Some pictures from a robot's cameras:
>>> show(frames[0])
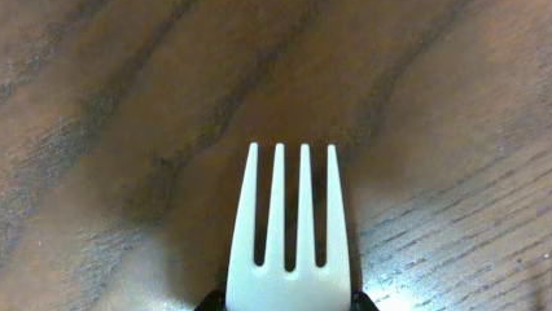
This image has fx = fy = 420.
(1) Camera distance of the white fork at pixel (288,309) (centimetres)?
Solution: 8.7 centimeters
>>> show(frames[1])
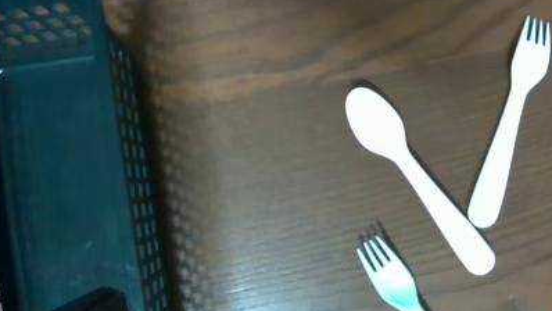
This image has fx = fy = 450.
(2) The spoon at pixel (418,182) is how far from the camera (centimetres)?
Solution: 30.9 centimeters
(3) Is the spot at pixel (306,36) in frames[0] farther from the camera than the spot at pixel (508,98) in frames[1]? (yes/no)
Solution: no
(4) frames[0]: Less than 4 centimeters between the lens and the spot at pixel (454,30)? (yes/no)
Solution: no
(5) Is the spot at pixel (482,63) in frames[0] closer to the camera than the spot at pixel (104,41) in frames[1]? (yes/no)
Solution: yes
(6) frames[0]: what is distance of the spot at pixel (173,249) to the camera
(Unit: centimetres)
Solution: 9.2 centimeters
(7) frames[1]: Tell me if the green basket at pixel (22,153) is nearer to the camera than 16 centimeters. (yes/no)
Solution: no
